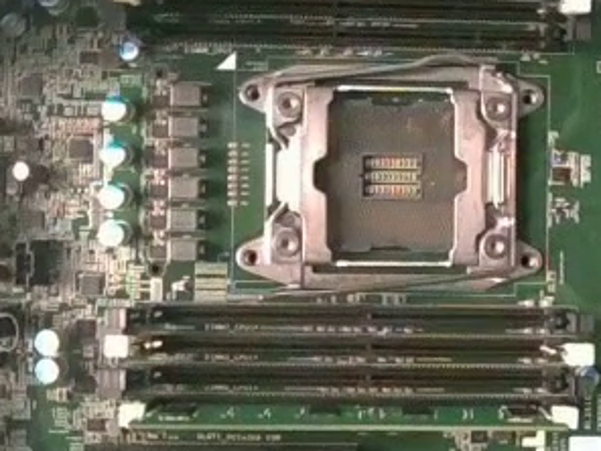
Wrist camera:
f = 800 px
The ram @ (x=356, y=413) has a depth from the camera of 10.7 inches.
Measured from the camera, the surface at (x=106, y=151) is 10.8 inches away.
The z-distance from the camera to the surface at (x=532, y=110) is 10.5 inches.
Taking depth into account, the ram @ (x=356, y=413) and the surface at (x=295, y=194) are 3.0 inches apart.
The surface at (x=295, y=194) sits 10.6 inches from the camera.
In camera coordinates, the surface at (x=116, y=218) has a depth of 11.1 inches.
